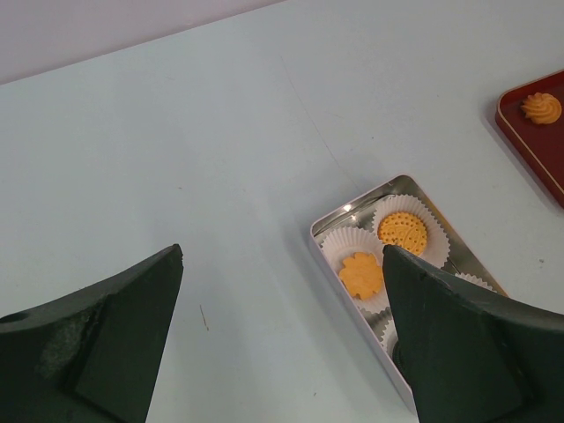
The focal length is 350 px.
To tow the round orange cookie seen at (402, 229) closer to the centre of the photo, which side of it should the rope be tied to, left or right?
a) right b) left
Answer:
b
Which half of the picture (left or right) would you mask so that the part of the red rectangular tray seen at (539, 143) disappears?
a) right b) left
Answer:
a
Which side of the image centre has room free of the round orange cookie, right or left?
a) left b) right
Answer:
a
